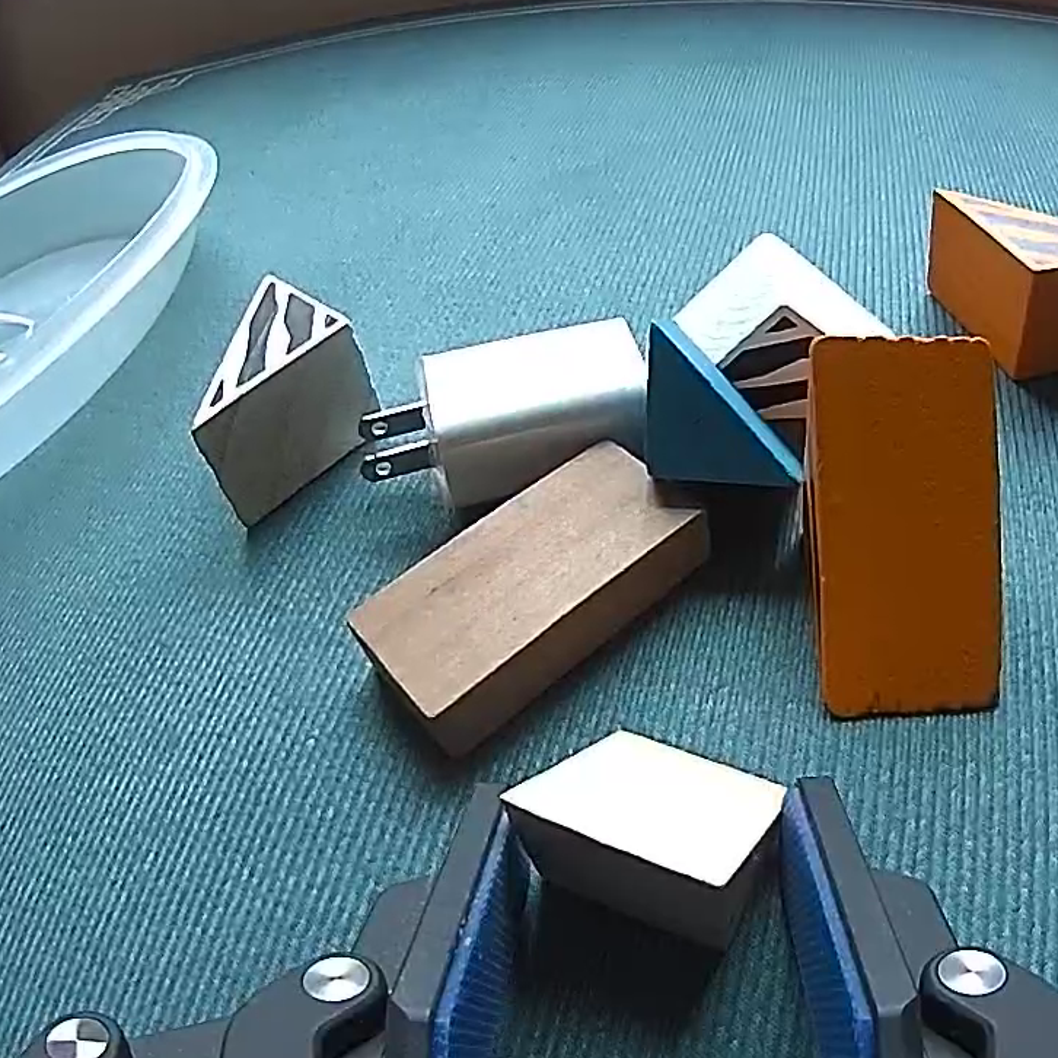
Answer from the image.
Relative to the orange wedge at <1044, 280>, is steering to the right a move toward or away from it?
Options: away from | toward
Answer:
toward
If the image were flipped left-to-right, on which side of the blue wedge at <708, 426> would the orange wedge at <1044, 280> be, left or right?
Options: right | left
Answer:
left
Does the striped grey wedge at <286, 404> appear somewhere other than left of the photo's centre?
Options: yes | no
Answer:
no
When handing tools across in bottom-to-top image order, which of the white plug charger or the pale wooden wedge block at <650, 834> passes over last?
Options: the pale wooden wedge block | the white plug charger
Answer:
the white plug charger
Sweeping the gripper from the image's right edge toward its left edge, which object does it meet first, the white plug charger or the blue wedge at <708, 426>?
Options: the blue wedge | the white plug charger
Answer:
the blue wedge
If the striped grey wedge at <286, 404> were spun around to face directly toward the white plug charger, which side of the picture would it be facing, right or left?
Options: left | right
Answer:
right
